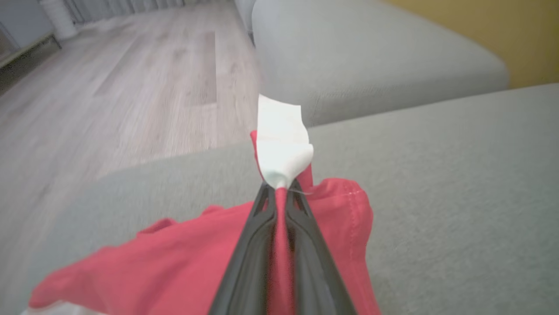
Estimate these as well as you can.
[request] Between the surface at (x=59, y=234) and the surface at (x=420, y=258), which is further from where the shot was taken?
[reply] the surface at (x=59, y=234)
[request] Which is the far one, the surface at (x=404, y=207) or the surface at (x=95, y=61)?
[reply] the surface at (x=95, y=61)
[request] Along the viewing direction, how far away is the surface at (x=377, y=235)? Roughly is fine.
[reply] 8 inches
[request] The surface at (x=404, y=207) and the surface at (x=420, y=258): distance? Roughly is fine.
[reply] 2 inches
